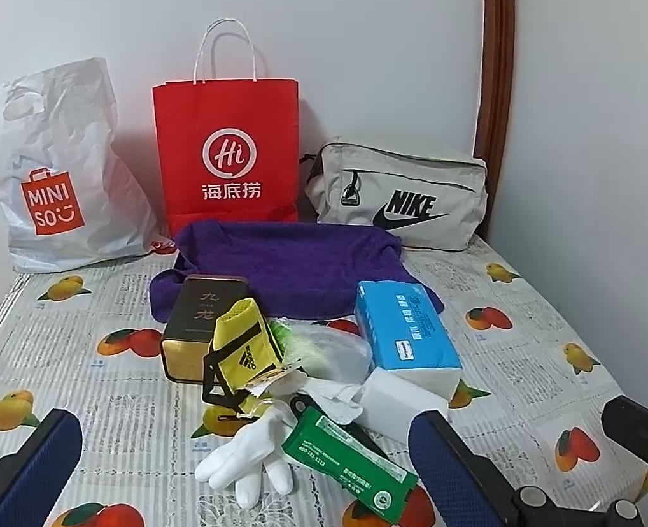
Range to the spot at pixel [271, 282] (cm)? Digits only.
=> 55.6
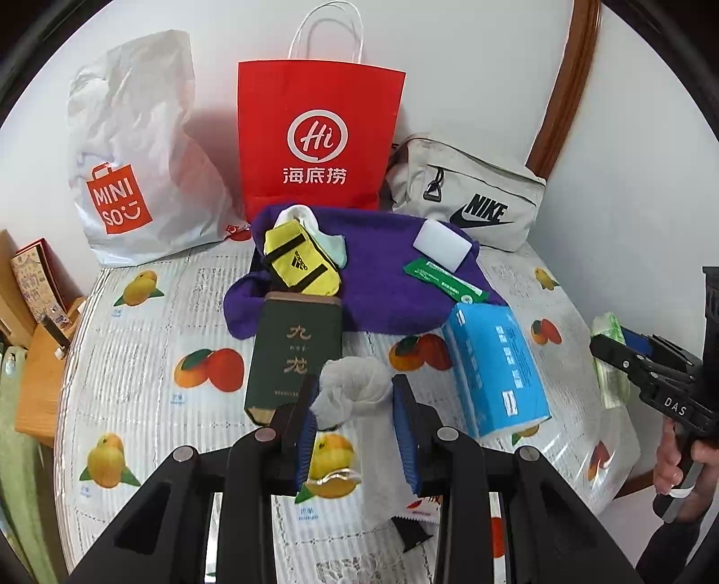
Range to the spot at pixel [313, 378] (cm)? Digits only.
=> 11.1
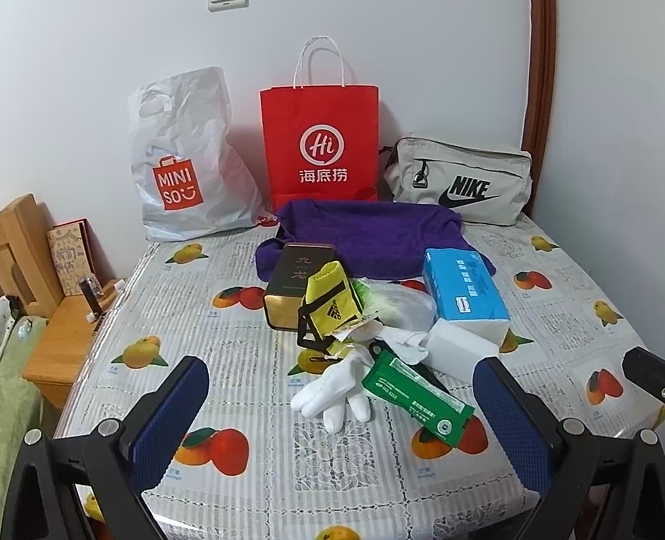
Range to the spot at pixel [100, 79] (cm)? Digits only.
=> 50.2
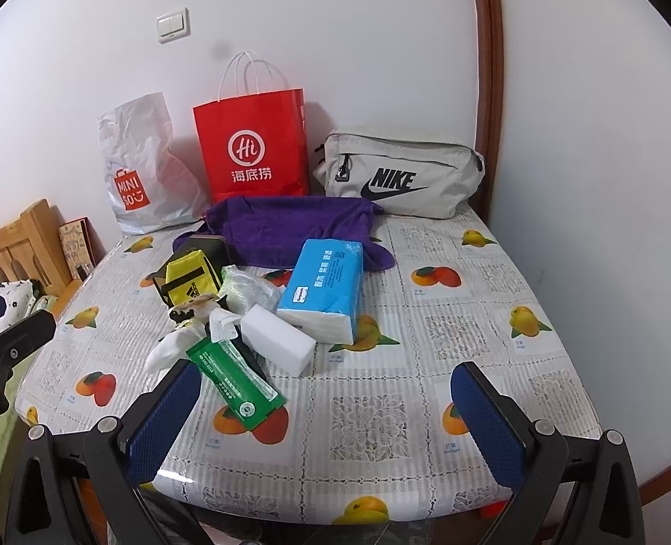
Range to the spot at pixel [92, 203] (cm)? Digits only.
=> 71.6
